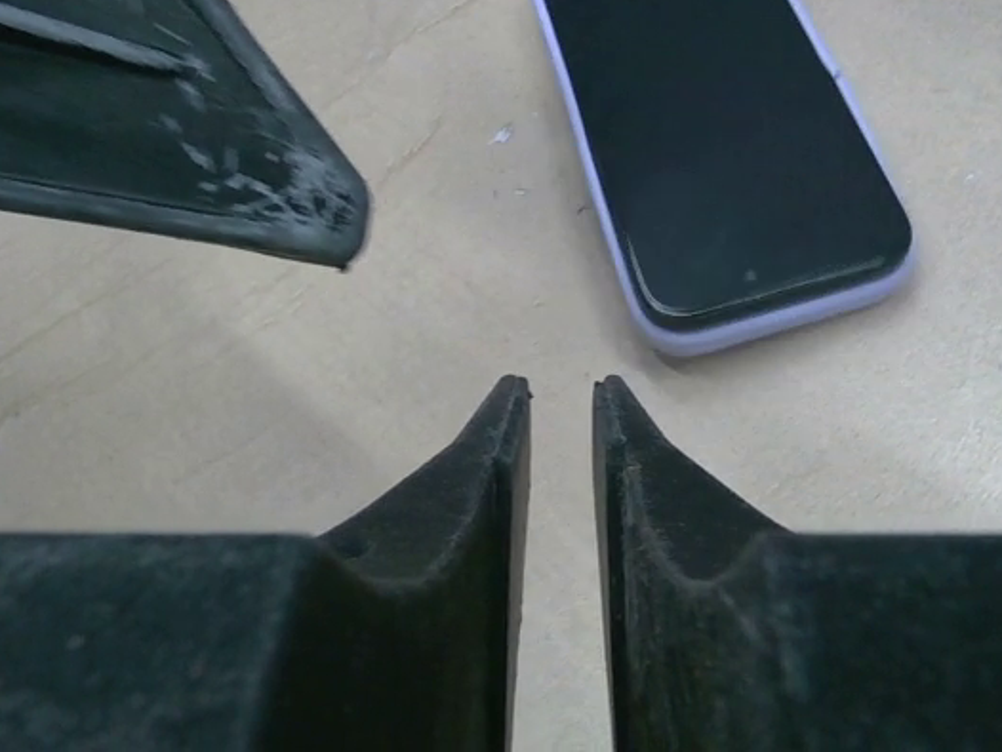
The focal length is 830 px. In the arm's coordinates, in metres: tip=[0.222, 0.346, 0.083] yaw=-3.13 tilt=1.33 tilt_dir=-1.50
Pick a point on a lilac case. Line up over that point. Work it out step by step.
Lilac case: at (686, 343)
Going straight down, the gripper lands at: (635, 482)
Gap right in the picture ≈ 0.017 m
Gap up in the picture ≈ 0.032 m
Picture right, in the arm's axes = (cos(yaw), sin(yaw)) = (cos(-3.13), sin(-3.13)) = (-1.000, -0.012)
Picture up, in the arm's axes = (-sin(yaw), cos(yaw)) = (0.012, -1.000)
Move = gap right × picture right + gap up × picture up = 0.017 × (-1.000, -0.012) + 0.032 × (0.012, -1.000) = (-0.017, -0.032) m
New position = tip + move = (0.222, 0.346) + (-0.017, -0.032) = (0.205, 0.314) m
Distance to move = √((-0.017)² + (-0.032)²) = 0.036 m
Already lined up (within 0.02 m)? 0.036 ≥ 0.02, so no
